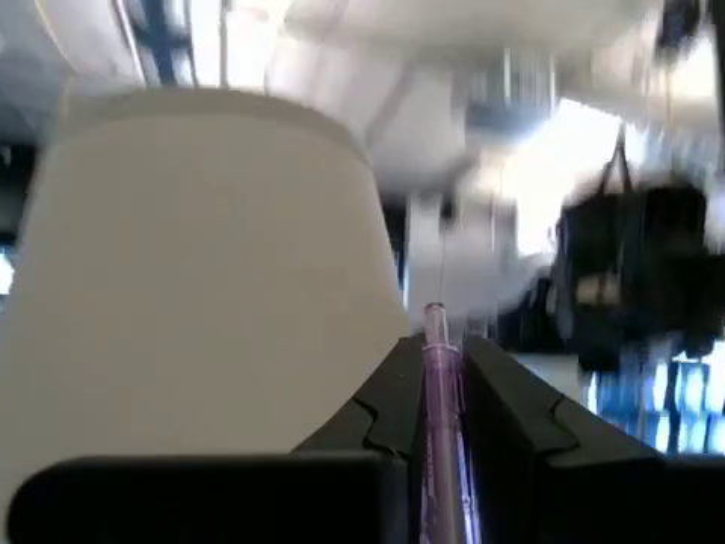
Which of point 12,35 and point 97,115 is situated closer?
point 97,115

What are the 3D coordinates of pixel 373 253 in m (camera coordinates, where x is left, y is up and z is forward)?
(-0.007, 0.011, 0.289)

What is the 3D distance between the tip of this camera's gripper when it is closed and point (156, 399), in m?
0.149

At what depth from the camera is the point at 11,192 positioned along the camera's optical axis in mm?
4143

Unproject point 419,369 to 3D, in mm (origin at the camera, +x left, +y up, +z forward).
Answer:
(-10, -17, 86)

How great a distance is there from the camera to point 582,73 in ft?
10.234

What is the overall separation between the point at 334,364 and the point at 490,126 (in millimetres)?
3313

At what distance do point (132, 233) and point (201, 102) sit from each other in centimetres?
7.9

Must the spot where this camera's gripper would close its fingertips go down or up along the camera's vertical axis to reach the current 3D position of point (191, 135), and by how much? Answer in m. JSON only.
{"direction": "up", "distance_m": 0.089}

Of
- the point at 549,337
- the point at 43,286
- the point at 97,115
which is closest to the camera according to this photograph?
the point at 43,286

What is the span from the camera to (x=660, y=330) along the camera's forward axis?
27.5cm

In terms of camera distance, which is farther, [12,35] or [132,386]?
[12,35]

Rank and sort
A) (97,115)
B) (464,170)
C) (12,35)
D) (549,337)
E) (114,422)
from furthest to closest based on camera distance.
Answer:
(464,170), (12,35), (549,337), (97,115), (114,422)

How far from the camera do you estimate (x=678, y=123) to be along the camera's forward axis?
3127 mm

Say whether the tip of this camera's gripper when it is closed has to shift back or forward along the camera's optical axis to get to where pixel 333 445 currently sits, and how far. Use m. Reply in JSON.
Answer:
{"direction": "back", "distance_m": 0.047}

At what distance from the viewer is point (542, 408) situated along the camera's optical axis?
0.225 ft

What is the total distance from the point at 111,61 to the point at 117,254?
4045 millimetres

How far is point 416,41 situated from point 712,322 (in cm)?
314.6

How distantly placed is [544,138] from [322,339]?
3.472 meters

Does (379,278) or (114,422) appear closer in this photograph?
(114,422)

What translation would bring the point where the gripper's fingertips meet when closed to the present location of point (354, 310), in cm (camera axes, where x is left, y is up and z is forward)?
(2.3, -0.1, 16.1)

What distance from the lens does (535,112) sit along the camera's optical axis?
3057 mm

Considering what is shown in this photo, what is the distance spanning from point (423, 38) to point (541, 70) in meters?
0.777

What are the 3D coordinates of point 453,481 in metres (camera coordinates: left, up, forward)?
(-0.016, -0.036, 0.082)

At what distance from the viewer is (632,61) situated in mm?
2944

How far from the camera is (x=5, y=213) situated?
4.083 m

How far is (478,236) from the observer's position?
16.647 feet
